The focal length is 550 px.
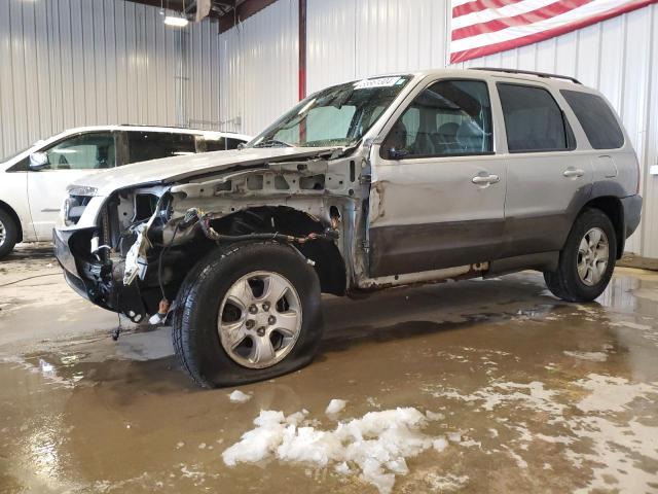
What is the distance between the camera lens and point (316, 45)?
11.6 meters

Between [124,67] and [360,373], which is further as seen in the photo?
[124,67]

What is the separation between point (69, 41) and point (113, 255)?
11.9 metres

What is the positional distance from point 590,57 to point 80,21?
11172 mm

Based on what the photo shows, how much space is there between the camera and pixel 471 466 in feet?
6.90

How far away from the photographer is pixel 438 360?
332 centimetres

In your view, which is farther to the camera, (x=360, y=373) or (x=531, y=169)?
(x=531, y=169)

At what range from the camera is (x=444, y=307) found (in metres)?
4.68

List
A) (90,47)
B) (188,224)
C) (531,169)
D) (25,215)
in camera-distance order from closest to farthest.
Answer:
(188,224)
(531,169)
(25,215)
(90,47)

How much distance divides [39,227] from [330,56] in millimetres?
6587

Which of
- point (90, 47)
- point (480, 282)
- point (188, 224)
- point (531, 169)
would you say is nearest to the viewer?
point (188, 224)

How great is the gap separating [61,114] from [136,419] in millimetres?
11954

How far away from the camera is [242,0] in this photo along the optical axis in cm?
1391

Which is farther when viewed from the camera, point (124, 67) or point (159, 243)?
point (124, 67)

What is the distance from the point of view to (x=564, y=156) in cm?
427

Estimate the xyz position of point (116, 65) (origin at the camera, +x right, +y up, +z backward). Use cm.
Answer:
(-513, 439, -1329)

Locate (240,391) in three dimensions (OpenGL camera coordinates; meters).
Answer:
(-0.45, -0.74, -2.80)

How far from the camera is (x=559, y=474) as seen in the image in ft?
6.72

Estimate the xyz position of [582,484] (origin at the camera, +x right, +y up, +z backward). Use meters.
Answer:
(0.92, -0.86, -1.99)

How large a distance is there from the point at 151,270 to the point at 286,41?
10895mm

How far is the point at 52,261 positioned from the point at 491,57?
693 centimetres

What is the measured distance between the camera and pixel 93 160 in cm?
752

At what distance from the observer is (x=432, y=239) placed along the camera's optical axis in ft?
11.7
